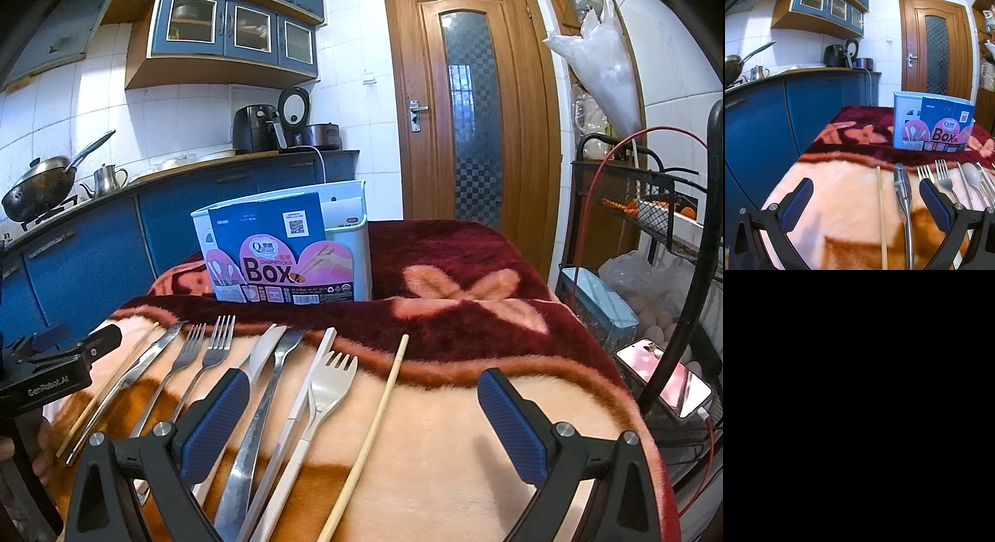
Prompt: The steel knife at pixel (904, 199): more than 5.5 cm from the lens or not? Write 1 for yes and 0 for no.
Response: 1

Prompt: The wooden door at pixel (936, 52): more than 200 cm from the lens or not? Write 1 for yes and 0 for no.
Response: 0

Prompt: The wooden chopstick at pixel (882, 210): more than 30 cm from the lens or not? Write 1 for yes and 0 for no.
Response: 0

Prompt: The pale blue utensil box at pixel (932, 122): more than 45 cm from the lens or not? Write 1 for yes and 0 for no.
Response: 0

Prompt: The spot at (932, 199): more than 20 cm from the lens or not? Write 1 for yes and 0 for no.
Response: 0

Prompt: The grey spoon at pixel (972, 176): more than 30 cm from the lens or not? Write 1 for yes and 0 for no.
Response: 0

